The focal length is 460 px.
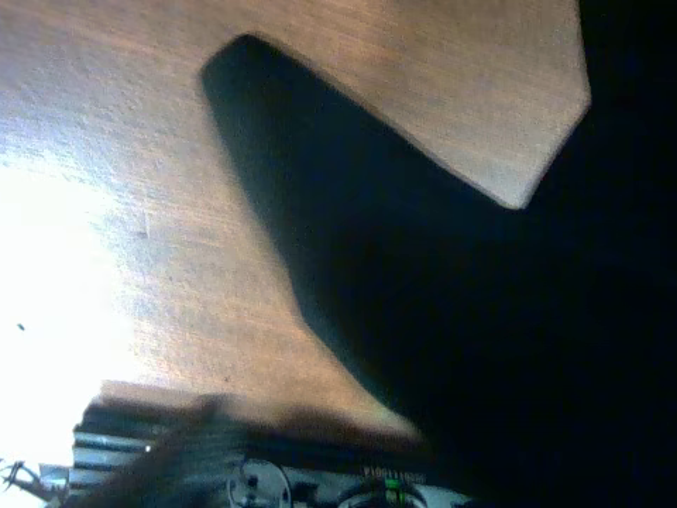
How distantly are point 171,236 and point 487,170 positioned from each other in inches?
6.67

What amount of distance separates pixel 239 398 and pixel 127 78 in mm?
195

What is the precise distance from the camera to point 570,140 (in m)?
0.22

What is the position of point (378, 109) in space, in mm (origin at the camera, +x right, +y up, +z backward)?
(20, 70, -220)

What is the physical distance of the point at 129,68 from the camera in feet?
0.70

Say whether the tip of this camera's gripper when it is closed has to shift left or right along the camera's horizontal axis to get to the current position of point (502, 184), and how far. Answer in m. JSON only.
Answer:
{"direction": "right", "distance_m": 0.080}

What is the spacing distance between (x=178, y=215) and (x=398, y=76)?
0.13 meters

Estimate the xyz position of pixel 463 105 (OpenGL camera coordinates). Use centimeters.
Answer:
(6.1, 7.3, -21.9)

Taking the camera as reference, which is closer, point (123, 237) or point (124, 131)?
point (124, 131)

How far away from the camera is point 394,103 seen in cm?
21.9

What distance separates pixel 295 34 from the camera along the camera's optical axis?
8.11 inches

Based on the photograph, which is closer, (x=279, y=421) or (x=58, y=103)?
(x=58, y=103)

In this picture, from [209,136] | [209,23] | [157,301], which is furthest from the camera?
[157,301]

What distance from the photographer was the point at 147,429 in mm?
309

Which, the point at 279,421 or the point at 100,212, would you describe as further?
the point at 279,421

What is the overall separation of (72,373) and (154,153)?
15.1 cm

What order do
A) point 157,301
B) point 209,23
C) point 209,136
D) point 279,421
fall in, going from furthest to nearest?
point 279,421 → point 157,301 → point 209,136 → point 209,23

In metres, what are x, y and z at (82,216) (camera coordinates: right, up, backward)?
(-0.129, 0.019, -0.244)

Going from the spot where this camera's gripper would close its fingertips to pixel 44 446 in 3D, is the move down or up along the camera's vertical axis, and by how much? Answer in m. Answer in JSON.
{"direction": "down", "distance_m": 0.092}

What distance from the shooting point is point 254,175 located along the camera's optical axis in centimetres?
23.1

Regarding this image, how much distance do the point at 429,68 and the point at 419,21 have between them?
2.0 centimetres

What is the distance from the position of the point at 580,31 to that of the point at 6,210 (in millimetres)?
292

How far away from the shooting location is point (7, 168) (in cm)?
23.2

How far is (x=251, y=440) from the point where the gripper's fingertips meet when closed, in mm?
231

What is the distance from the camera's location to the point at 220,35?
0.677ft

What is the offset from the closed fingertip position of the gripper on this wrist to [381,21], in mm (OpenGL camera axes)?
(11, 138, -109)

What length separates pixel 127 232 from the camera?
248mm
